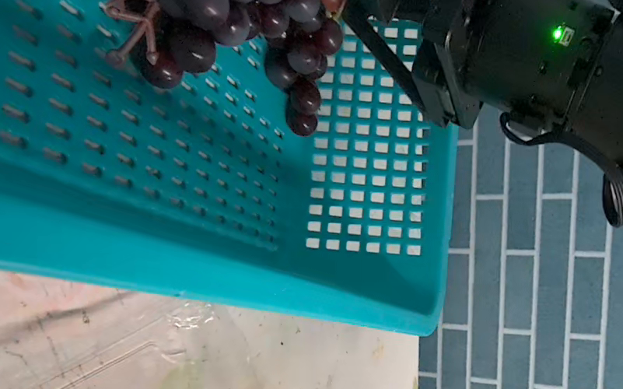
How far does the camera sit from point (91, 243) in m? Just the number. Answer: 0.13
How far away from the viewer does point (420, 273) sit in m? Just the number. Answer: 0.34
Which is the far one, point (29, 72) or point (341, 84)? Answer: point (341, 84)
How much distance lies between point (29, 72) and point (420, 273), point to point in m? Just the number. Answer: 0.21
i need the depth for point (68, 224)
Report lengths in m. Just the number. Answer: 0.12
